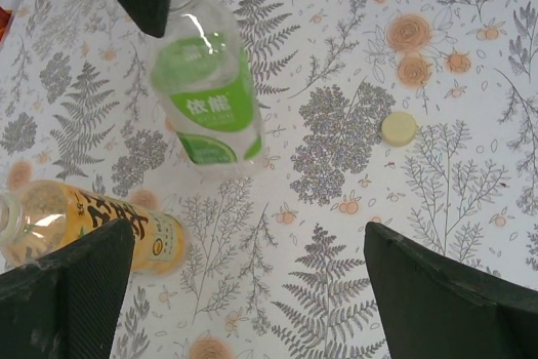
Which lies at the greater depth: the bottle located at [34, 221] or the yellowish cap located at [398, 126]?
The yellowish cap
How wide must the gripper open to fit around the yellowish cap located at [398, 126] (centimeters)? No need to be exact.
3 cm
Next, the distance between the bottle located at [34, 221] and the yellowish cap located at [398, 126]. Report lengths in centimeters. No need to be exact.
30 cm
